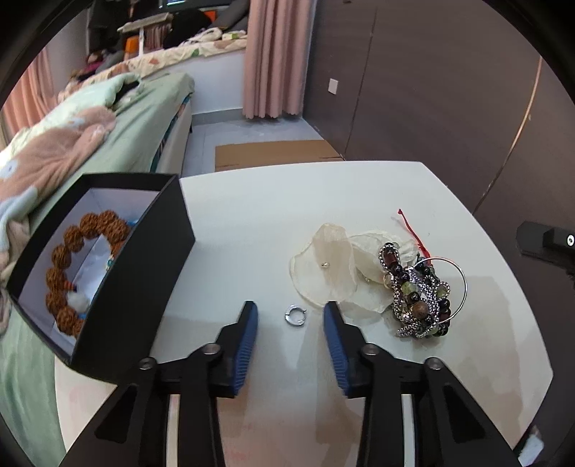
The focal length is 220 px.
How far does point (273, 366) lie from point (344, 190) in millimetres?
170

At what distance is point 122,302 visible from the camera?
7.8 cm

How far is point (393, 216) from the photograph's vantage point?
0.19 meters

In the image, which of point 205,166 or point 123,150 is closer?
point 123,150

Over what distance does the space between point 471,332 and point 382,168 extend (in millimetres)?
211

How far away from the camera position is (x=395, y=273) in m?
0.13

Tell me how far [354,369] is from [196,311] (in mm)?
98

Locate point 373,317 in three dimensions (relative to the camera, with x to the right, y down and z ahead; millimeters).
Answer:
(54, 44, 131)

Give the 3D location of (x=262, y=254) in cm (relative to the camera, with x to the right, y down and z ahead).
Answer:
(-1.9, 0.4, 15.5)

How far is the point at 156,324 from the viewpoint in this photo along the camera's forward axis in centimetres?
11.1

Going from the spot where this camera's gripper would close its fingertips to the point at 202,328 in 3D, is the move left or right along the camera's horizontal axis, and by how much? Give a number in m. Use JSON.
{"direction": "left", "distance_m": 0.051}

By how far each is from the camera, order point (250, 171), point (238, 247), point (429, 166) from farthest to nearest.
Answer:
point (429, 166), point (250, 171), point (238, 247)

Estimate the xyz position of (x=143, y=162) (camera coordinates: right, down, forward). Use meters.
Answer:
(-0.307, -0.184, 0.367)

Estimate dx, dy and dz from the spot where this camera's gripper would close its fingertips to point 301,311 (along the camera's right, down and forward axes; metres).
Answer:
(0.008, 0.003, 0.001)

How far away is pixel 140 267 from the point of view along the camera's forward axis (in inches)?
3.63

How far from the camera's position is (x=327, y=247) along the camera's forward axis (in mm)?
150

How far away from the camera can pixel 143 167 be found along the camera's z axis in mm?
365

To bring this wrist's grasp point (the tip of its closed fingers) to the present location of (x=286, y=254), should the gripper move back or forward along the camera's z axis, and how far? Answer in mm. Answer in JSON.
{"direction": "forward", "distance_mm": 26}

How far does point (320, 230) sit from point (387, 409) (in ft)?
0.45

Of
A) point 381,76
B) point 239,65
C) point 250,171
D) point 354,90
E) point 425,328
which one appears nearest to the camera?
point 425,328

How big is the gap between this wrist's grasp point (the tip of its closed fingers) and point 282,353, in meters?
0.03

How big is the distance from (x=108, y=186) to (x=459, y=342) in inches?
11.34

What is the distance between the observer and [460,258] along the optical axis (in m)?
0.17

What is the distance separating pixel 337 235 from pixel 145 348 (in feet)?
0.47

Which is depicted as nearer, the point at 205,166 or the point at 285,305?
the point at 285,305

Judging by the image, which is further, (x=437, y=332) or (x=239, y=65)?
(x=239, y=65)

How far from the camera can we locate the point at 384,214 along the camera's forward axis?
0.19 meters
